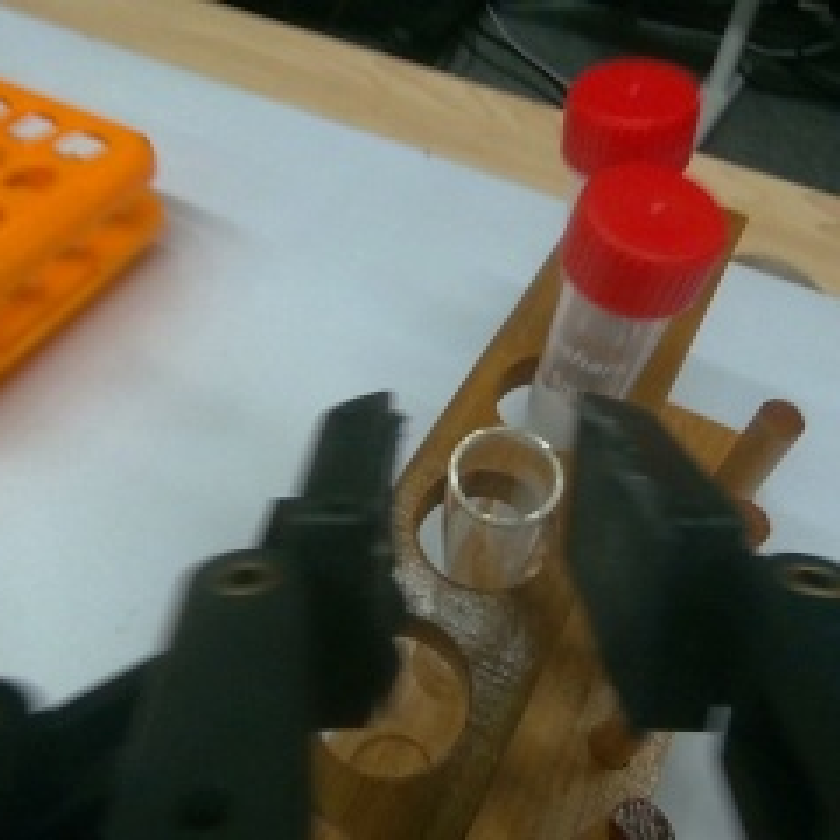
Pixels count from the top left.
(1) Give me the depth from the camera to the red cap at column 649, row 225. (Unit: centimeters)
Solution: I'd estimate 10.1 centimeters.
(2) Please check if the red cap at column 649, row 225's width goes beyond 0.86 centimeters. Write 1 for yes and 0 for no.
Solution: 1
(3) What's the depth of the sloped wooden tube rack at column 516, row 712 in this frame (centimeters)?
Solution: Looks like 10.7 centimeters.
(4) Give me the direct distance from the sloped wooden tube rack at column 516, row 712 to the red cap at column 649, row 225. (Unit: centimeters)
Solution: roughly 6.9 centimeters
